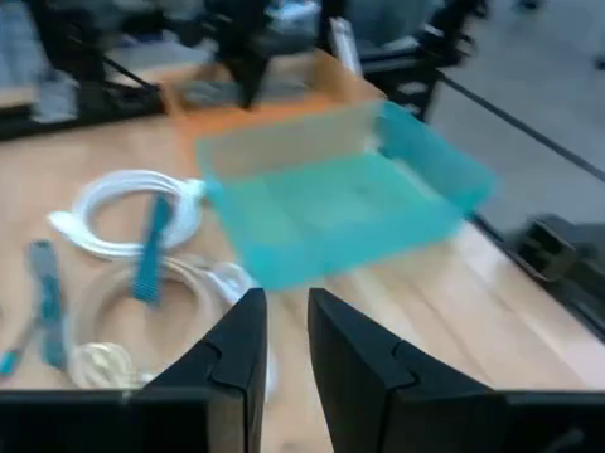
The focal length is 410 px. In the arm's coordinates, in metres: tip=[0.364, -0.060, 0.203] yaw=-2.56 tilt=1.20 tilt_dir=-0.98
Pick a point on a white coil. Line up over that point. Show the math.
White coil: pixel (124, 206)
Going straight down, the gripper lands: below the image
Error right in the image ≈ -0.152 m
Error up in the image ≈ 0.290 m
Image right, in the arm's axes = (cos(yaw), sin(yaw)) = (cos(-2.56), sin(-2.56)) = (-0.836, -0.549)
Image up, in the arm's axes = (-sin(yaw), cos(yaw)) = (0.549, -0.836)
Move = error right × image right + error up × image up = -0.152 × (-0.836, -0.549) + 0.290 × (0.549, -0.836) = (0.286, -0.159) m
Goal = tip + move = (0.364, -0.060) + (0.286, -0.159) = (0.650, -0.219) m
Distance to move = √(0.286² + (-0.159)²) = 0.327 m
Lined up already (within 0.02 m)? 0.327 ≥ 0.02, so no
